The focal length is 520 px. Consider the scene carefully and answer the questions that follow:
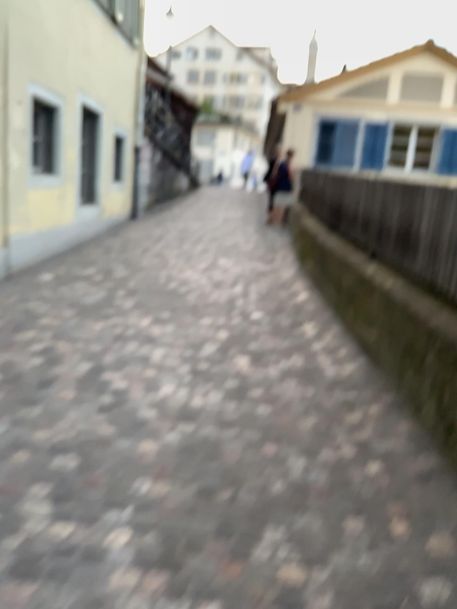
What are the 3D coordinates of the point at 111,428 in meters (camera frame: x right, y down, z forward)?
(-0.58, 0.65, 2.59)

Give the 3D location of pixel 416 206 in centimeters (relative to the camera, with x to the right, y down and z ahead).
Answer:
(120, -58, 329)

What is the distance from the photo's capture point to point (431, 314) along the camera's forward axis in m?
2.83

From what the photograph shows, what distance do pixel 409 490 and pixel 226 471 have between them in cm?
82

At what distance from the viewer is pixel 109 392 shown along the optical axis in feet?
9.71

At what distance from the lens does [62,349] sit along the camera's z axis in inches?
137

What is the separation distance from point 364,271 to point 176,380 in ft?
5.40

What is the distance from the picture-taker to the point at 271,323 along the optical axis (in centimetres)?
457

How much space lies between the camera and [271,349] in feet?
12.9

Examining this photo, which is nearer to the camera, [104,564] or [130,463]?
[104,564]

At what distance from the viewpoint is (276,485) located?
2285 mm

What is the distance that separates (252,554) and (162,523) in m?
0.36

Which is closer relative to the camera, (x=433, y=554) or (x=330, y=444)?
(x=433, y=554)

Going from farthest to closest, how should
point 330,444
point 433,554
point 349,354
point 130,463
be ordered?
point 349,354 → point 330,444 → point 130,463 → point 433,554

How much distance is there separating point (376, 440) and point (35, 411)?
1.77 meters

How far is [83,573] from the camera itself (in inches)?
66.9

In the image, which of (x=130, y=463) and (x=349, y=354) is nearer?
(x=130, y=463)

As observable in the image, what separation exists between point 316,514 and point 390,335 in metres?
1.52

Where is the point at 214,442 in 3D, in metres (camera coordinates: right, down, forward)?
(-0.07, 0.72, 2.57)

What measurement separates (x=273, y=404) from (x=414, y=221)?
58.3 inches

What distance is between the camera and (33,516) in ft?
6.33

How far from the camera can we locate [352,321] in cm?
422

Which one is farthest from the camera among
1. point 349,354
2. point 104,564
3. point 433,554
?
point 349,354
